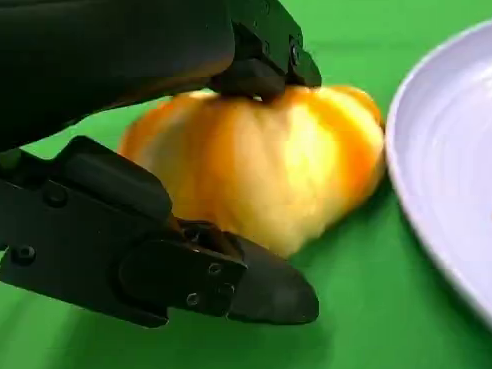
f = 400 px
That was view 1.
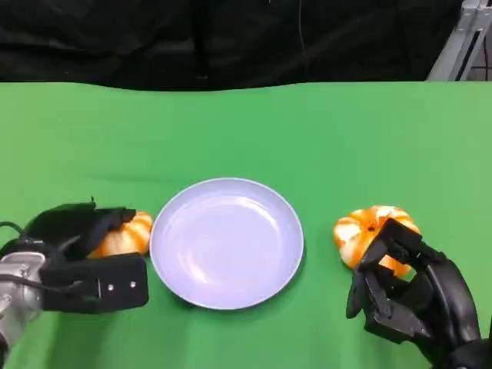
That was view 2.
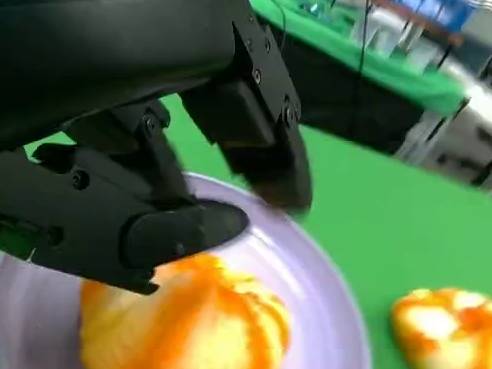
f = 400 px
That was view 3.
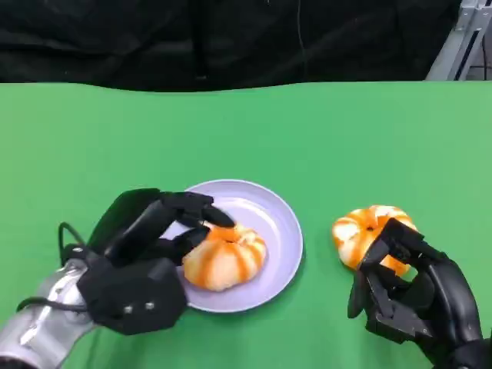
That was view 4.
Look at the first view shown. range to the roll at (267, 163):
12cm
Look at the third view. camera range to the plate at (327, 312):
25cm
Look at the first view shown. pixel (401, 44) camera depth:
22cm
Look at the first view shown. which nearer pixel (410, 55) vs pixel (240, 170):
pixel (240, 170)
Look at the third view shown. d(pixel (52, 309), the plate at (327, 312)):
16cm
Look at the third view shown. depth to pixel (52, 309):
18cm
